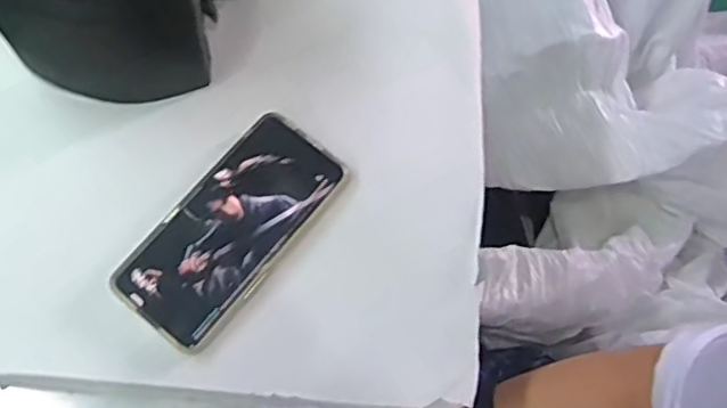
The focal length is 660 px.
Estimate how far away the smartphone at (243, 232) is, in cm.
44.1
